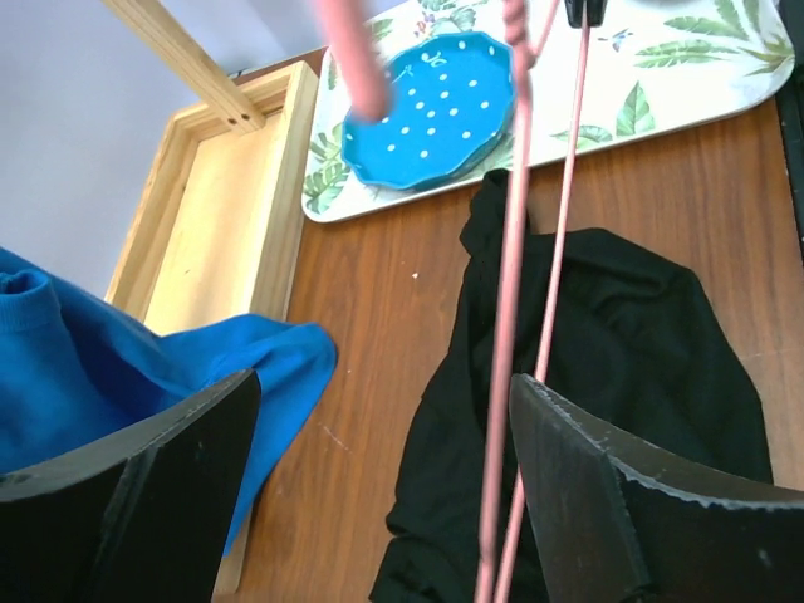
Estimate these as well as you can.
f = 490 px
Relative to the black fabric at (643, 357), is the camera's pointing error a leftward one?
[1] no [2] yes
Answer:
2
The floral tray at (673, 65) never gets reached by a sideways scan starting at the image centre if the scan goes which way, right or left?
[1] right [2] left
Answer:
2
